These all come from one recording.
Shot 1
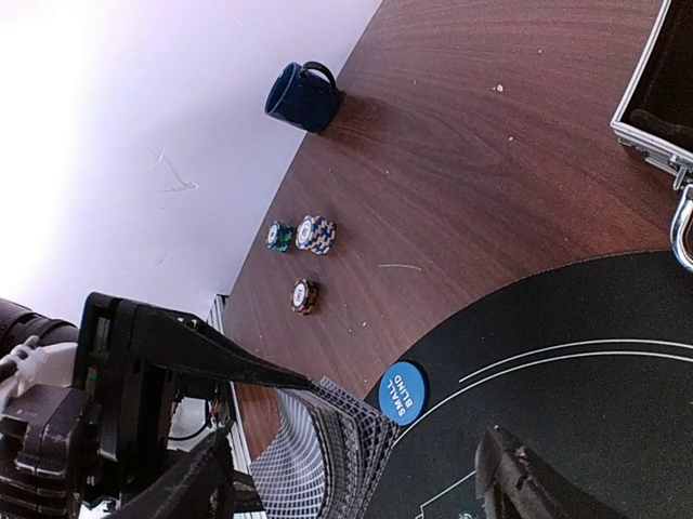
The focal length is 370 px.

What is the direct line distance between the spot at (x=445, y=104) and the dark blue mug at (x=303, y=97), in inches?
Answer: 9.3 inches
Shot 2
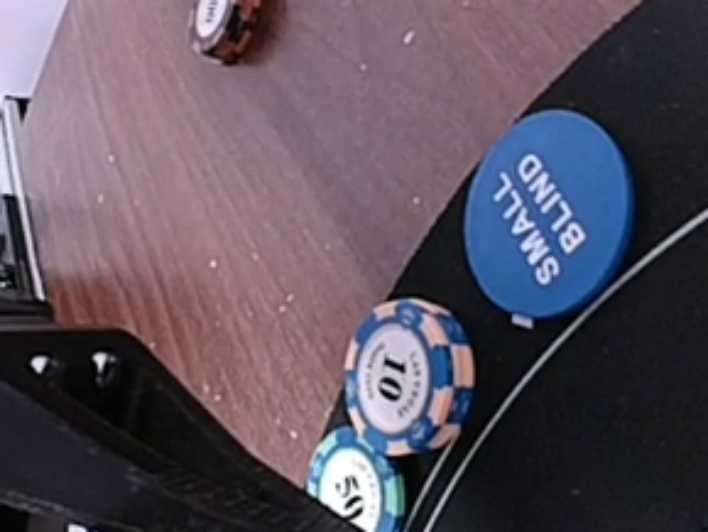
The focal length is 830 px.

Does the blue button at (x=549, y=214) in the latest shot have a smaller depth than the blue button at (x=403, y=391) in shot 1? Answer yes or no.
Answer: yes
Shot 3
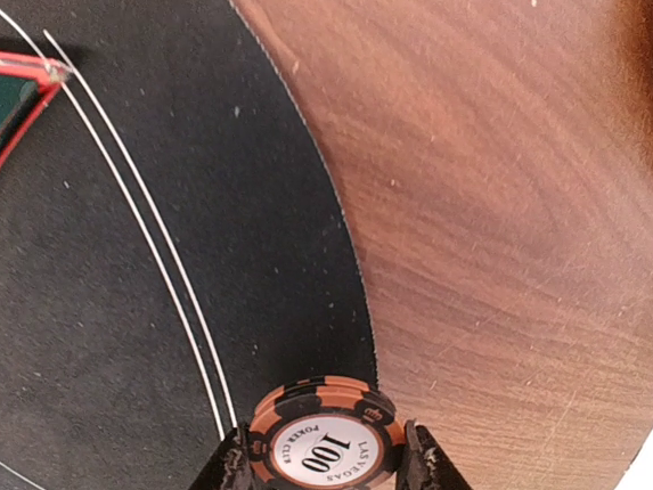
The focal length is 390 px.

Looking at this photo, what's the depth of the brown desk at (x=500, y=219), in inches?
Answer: 4.7 inches
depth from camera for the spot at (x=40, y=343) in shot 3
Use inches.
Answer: 3.7 inches
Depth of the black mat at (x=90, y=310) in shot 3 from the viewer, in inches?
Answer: 3.8 inches
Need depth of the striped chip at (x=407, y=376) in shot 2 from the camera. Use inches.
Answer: 8.2 inches
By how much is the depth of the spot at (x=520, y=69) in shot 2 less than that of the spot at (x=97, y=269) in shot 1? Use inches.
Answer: 16.4 inches
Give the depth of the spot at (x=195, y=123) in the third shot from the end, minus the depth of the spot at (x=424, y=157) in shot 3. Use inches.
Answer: 18.0 inches
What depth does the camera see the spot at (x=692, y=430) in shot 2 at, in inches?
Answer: 6.1 inches
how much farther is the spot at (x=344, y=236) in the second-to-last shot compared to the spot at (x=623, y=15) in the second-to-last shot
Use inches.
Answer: 3.1 inches
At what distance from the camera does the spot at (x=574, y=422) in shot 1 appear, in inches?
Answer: 6.1 inches
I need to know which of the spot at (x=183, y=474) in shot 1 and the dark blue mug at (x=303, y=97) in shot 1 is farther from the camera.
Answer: the dark blue mug at (x=303, y=97) in shot 1
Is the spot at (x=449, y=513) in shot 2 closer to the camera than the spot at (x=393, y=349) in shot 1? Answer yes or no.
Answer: yes
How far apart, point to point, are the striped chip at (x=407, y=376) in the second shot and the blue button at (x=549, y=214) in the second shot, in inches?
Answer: 2.2 inches
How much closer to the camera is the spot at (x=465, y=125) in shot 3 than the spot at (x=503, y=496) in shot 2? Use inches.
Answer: 3.1 inches
